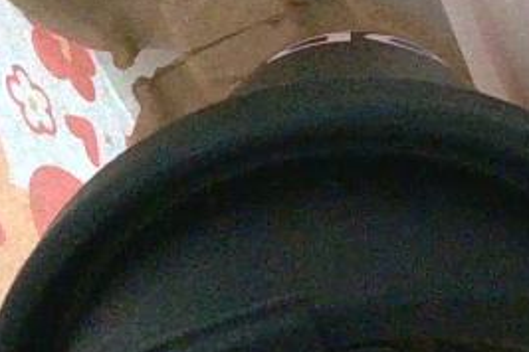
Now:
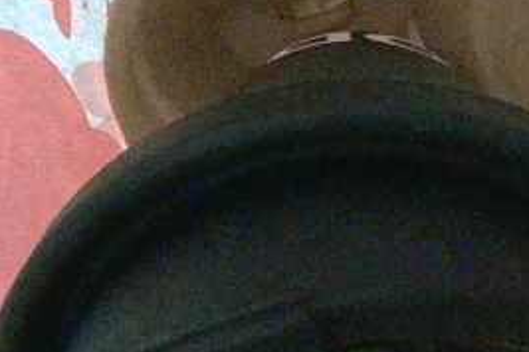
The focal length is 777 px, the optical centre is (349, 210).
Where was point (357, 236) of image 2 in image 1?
on the gripper
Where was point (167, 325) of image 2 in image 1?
on the gripper
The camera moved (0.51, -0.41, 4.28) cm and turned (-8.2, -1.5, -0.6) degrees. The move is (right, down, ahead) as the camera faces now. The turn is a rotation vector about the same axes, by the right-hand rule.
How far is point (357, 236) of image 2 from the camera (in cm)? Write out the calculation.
Match in image 1: it moves with the camera, so can't triangulate
Depth ≈ 7.1 cm
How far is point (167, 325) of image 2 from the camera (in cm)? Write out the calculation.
Match in image 1: it moves with the camera, so can't triangulate
Depth ≈ 6.9 cm
